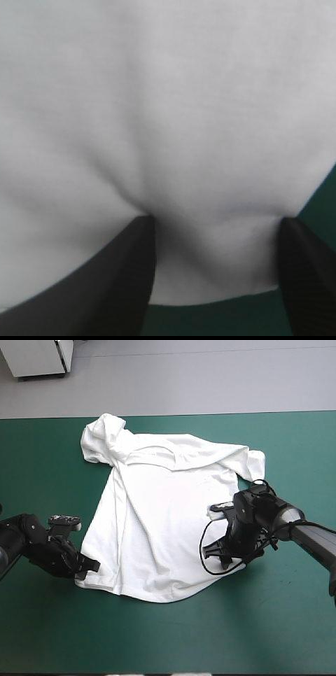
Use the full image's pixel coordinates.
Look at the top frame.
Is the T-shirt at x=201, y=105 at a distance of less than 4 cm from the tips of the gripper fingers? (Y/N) N.
